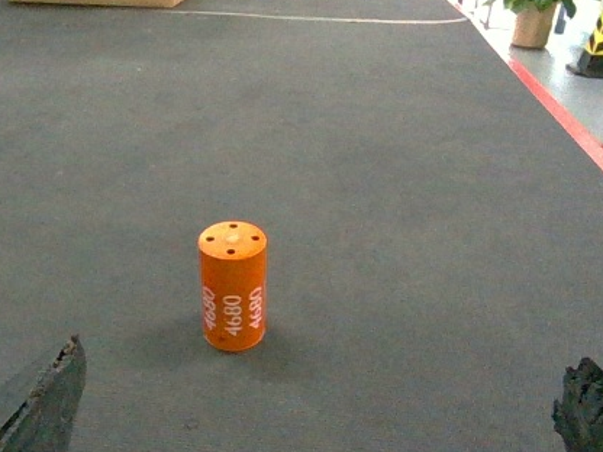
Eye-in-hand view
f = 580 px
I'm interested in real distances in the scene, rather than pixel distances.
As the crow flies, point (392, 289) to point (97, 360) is 23.7 centimetres.
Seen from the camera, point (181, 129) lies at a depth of 75.7 centimetres.
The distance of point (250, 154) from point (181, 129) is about 12.1 centimetres.
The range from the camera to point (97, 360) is 38.3 centimetres.
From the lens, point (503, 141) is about 77.8 centimetres away.
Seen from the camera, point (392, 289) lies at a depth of 47.9 centimetres.
